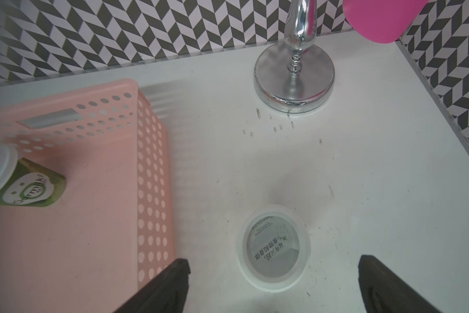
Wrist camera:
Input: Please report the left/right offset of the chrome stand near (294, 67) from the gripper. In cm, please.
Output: Approximately 5.1 centimetres right.
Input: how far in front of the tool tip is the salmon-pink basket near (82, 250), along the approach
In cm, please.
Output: 9.3 centimetres in the pointing direction.
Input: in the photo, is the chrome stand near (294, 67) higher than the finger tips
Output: Yes.
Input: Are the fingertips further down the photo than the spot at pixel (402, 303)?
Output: No.
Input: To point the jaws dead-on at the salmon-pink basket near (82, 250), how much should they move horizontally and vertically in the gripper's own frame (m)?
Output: It's 0.238 metres left and 0.109 metres down in the gripper's frame.
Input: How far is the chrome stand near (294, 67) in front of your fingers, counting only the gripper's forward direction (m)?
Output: About 0.286 metres along the axis.
